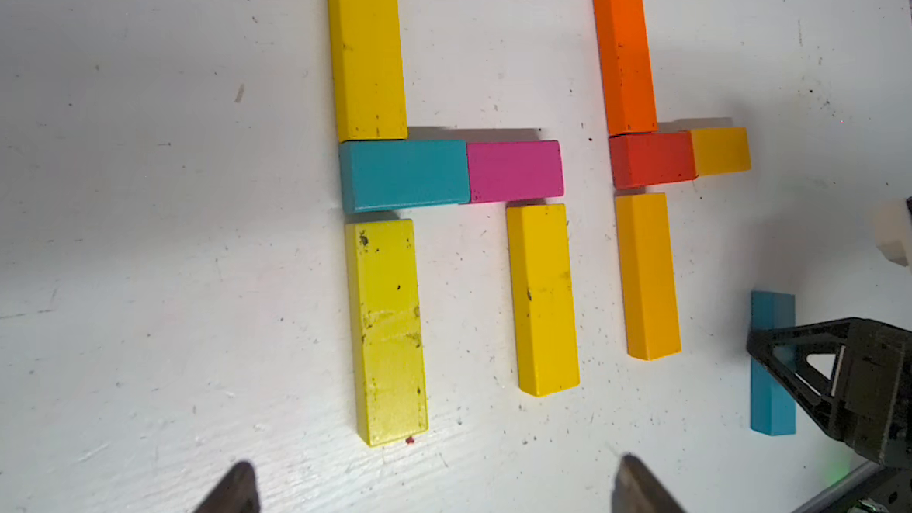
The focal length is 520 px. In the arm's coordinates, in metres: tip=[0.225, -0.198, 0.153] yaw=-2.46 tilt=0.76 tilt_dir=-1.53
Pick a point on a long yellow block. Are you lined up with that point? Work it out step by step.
Long yellow block: pixel (366, 34)
Spot straight below the gripper: (266, 355)
Offset right in the picture ~ 0.036 m
Offset up in the picture ~ 0.129 m
Picture right, in the arm's axes = (cos(yaw), sin(yaw)) = (cos(-2.46), sin(-2.46)) = (-0.777, -0.630)
Picture up, in the arm's axes = (-sin(yaw), cos(yaw)) = (0.630, -0.777)
Move = offset right * picture right + offset up * picture up = 0.036 * (-0.777, -0.630) + 0.129 * (0.630, -0.777) = (0.053, -0.123) m
New position = tip + move = (0.225, -0.198) + (0.053, -0.123) = (0.278, -0.321) m
Length of the move = sqrt(0.053**2 + (-0.123)**2) = 0.134 m
Lined up (within 0.02 m)? 0.134 >= 0.02, so no
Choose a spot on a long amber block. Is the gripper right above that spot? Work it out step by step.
Long amber block: pixel (646, 273)
Spot straight below the gripper: (266, 355)
Offset right in the picture ~ 0.213 m
Offset up in the picture ~ 0.027 m
Picture right, in the arm's axes = (cos(yaw), sin(yaw)) = (cos(-2.46), sin(-2.46)) = (-0.777, -0.630)
Picture up, in the arm's axes = (-sin(yaw), cos(yaw)) = (0.630, -0.777)
Move = offset right * picture right + offset up * picture up = 0.213 * (-0.777, -0.630) + 0.027 * (0.630, -0.777) = (-0.148, -0.155) m
New position = tip + move = (0.225, -0.198) + (-0.148, -0.155) = (0.077, -0.353) m
Length of the move = sqrt((-0.148)**2 + (-0.155)**2) = 0.214 m
Lined up (within 0.02 m)? 0.214 >= 0.02, so no
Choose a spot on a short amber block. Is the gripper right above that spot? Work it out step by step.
Short amber block: pixel (721, 150)
Spot straight below the gripper: (266, 355)
Offset right in the picture ~ 0.290 m
Offset up in the picture ~ 0.102 m
Picture right, in the arm's axes = (cos(yaw), sin(yaw)) = (cos(-2.46), sin(-2.46)) = (-0.777, -0.630)
Picture up, in the arm's axes = (-sin(yaw), cos(yaw)) = (0.630, -0.777)
Move = offset right * picture right + offset up * picture up = 0.290 * (-0.777, -0.630) + 0.102 * (0.630, -0.777) = (-0.161, -0.262) m
New position = tip + move = (0.225, -0.198) + (-0.161, -0.262) = (0.064, -0.460) m
Length of the move = sqrt((-0.161)**2 + (-0.262)**2) = 0.308 m
Lined up (within 0.02 m)? 0.308 >= 0.02, so no
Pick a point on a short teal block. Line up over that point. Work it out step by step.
Short teal block: pixel (403, 176)
Spot straight below the gripper: (266, 355)
Offset right in the picture ~ 0.054 m
Offset up in the picture ~ 0.071 m
Picture right, in the arm's axes = (cos(yaw), sin(yaw)) = (cos(-2.46), sin(-2.46)) = (-0.777, -0.630)
Picture up, in the arm's axes = (-sin(yaw), cos(yaw)) = (0.630, -0.777)
Move = offset right * picture right + offset up * picture up = 0.054 * (-0.777, -0.630) + 0.071 * (0.630, -0.777) = (0.003, -0.089) m
New position = tip + move = (0.225, -0.198) + (0.003, -0.089) = (0.228, -0.287) m
Length of the move = sqrt(0.003**2 + (-0.089)**2) = 0.089 m
Lined up already (within 0.02 m)? 0.089 >= 0.02, so no
